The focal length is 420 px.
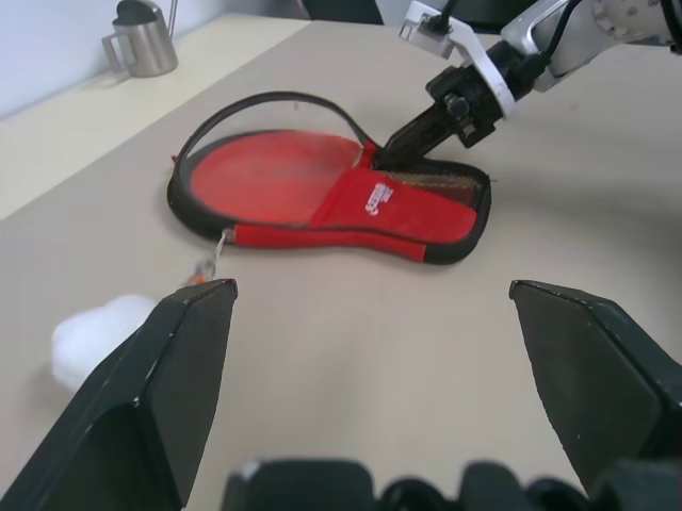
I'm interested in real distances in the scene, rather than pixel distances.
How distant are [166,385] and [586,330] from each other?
7.1 cm

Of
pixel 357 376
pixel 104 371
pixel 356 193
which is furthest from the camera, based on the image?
pixel 356 193

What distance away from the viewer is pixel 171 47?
2.038ft

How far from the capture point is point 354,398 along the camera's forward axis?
0.23 meters

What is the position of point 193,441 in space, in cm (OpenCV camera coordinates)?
(-2.5, 3.2, 7.3)

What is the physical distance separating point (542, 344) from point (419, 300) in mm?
195

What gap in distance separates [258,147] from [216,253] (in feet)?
0.44

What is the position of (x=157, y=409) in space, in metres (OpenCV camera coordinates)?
(-0.026, 0.022, 0.061)

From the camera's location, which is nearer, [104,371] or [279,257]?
[104,371]

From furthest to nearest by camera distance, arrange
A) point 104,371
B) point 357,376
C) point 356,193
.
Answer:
point 356,193 > point 357,376 > point 104,371

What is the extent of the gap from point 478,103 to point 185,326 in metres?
0.31

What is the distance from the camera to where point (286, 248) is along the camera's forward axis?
0.32 m

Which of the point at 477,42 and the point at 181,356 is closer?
the point at 181,356

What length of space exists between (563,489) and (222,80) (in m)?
0.64

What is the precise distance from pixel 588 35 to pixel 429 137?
129mm

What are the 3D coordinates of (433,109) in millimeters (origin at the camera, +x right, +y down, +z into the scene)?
(77, -122, 338)

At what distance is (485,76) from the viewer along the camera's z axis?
0.30 metres

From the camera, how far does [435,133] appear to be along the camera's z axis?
343 mm

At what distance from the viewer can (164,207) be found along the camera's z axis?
0.37 metres

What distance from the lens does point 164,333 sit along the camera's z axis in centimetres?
6.7

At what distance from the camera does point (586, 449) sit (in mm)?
73

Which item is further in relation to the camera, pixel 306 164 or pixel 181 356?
pixel 306 164

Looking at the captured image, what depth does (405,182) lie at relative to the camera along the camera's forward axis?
1.141ft
